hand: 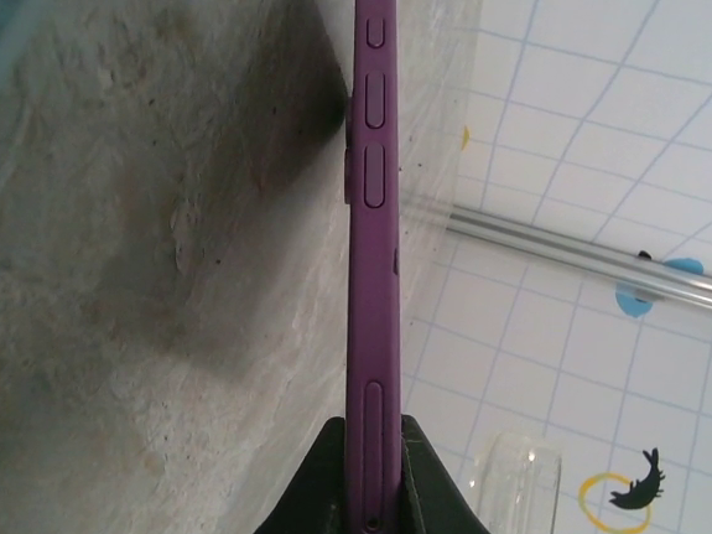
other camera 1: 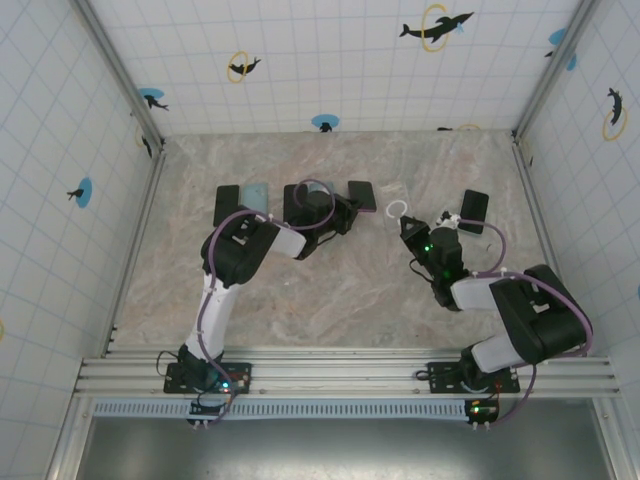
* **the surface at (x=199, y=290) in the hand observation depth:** 10 cm
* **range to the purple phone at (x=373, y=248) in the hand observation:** 8 cm
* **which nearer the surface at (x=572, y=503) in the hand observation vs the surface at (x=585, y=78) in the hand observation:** the surface at (x=585, y=78) in the hand observation
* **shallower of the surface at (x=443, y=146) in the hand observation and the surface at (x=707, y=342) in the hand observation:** the surface at (x=443, y=146) in the hand observation
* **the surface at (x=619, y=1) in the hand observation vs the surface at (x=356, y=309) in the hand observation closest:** the surface at (x=356, y=309) in the hand observation
